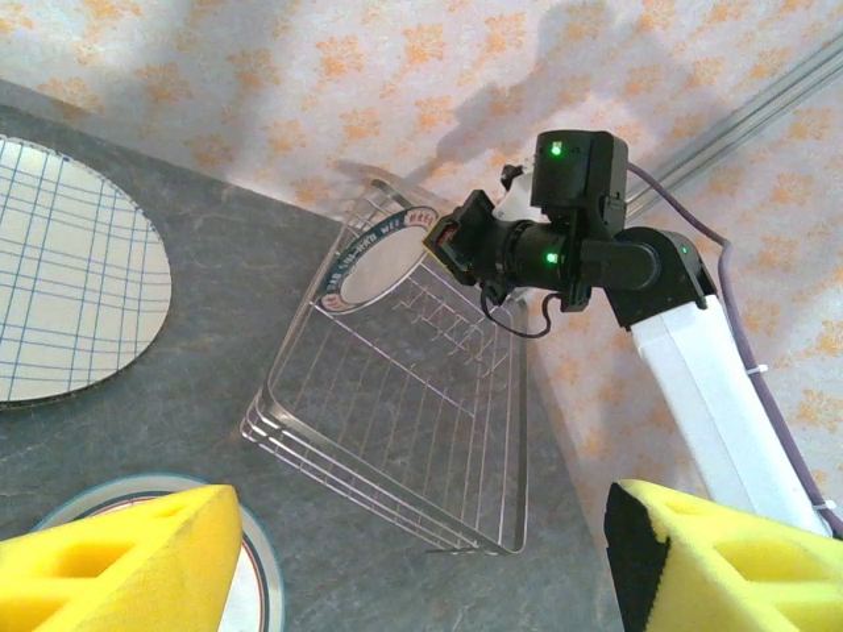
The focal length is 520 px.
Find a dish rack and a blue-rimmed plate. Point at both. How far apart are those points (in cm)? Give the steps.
Dish rack: at (393, 400), depth ≈ 66.2 cm
Blue-rimmed plate: at (385, 256), depth ≈ 58.9 cm
Gap in the image plane ≈ 17.6 cm
Depth gap = 66.2 − 58.9 = 7.3 cm
Straight-line distance = √(gap in the image plane² + depth gap²) = √(17.6² + 7.3²) = 19.1 cm
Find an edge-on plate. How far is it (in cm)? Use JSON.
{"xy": [121, 493], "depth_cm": 39.0}
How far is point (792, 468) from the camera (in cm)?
35.2
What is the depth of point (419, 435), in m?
0.66
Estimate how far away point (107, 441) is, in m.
0.42
